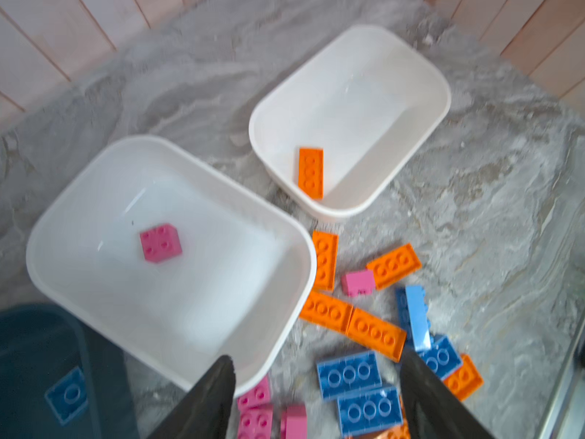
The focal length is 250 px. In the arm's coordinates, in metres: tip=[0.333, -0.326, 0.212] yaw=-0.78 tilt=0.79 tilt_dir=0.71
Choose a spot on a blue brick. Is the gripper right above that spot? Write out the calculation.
Blue brick: at (67, 395)
Where the gripper would land: (300, 334)
Offset right in the image ≈ -0.214 m
Offset up in the image ≈ -0.044 m
Image right, in the arm's axes = (cos(yaw), sin(yaw)) = (cos(-0.78), sin(-0.78)) = (0.711, -0.703)
Image up, in the arm's axes = (-sin(yaw), cos(yaw)) = (0.703, 0.711)
Move = offset right × image right + offset up × image up = -0.214 × (0.711, -0.703) + (-0.044) × (0.703, 0.711) = (-0.183, 0.119) m
Goal = tip + move = (0.333, -0.326) + (-0.183, 0.119) = (0.150, -0.207) m
Distance to move = √((-0.183)² + 0.119²) = 0.218 m
Lined up (within 0.02 m)? 0.218 ≥ 0.02, so no
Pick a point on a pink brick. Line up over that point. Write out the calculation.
Pink brick: at (160, 243)
Where the gripper would land: (300, 334)
Offset right in the image ≈ -0.153 m
Offset up in the image ≈ 0.089 m
Image right, in the arm's axes = (cos(yaw), sin(yaw)) = (cos(-0.78), sin(-0.78)) = (0.711, -0.703)
Image up, in the arm's axes = (-sin(yaw), cos(yaw)) = (0.703, 0.711)
Move = offset right × image right + offset up × image up = -0.153 × (0.711, -0.703) + 0.089 × (0.703, 0.711) = (-0.046, 0.171) m
Goal = tip + move = (0.333, -0.326) + (-0.046, 0.171) = (0.287, -0.155) m
Distance to move = √((-0.046)² + 0.171²) = 0.177 m
Lined up before the move (within 0.02 m)? 0.177 ≥ 0.02, so no
